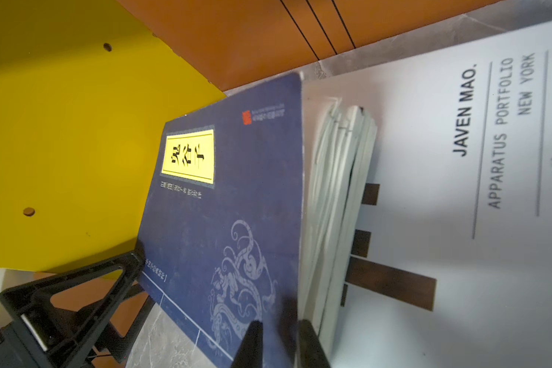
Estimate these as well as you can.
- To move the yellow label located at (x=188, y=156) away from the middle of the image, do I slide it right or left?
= left
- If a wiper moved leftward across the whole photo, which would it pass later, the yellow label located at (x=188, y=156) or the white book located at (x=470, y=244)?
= the yellow label
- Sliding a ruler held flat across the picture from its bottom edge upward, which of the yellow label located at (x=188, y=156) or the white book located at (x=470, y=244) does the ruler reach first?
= the white book
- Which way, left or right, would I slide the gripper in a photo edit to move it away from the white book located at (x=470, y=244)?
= left
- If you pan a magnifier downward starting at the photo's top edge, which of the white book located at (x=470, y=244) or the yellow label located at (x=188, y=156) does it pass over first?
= the yellow label
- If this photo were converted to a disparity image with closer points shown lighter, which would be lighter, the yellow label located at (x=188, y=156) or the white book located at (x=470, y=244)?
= the white book
